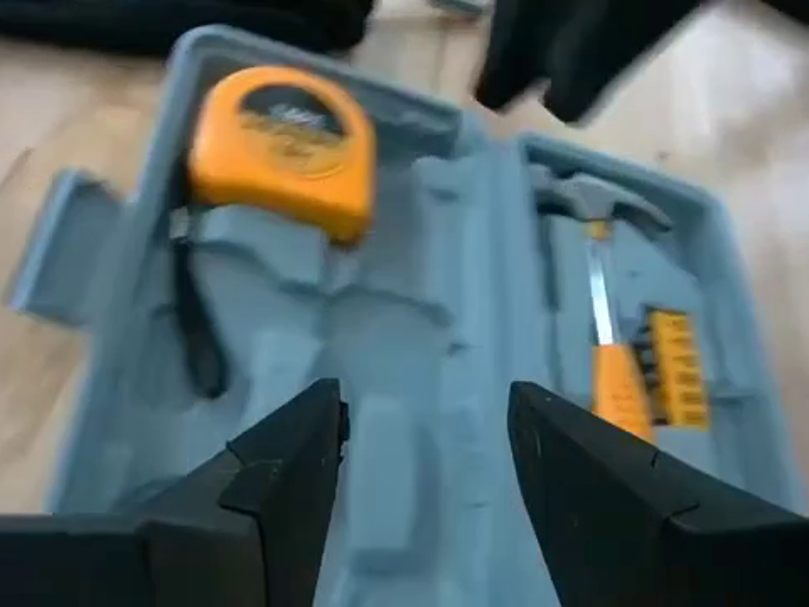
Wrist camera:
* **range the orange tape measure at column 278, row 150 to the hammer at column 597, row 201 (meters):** 0.15
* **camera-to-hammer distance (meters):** 0.25
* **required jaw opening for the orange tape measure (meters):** 0.06
